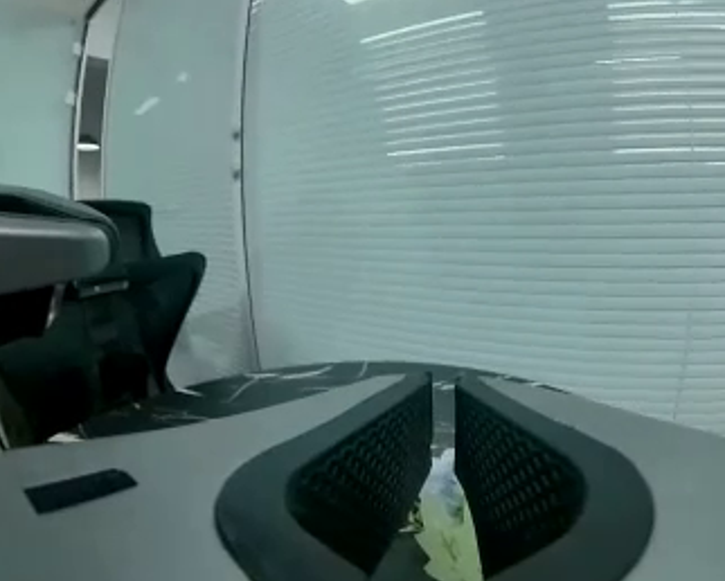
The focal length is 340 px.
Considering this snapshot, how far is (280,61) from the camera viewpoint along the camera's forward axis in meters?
0.65

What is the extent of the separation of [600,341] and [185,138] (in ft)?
3.63

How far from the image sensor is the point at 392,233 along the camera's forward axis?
1.969 feet

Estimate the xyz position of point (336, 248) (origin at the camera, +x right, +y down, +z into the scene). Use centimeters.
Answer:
(-5.2, -8.1, 68.0)

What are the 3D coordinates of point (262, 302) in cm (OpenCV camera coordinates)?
(-23.9, 3.3, 84.3)

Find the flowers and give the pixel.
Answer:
(444, 523)

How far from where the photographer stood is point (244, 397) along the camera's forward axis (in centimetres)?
52.7

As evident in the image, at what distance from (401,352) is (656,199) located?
50.6 cm

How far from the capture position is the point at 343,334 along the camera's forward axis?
0.73 meters

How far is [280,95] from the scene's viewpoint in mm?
672

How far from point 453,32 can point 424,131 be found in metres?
0.18

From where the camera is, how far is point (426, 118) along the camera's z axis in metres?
0.51

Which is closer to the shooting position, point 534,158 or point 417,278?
point 534,158

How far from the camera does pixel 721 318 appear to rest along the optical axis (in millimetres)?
330

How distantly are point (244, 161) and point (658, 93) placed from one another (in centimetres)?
83.8

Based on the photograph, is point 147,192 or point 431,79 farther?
point 147,192

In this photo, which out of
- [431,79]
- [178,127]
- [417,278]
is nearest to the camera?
[431,79]

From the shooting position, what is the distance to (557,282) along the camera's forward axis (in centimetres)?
46.1
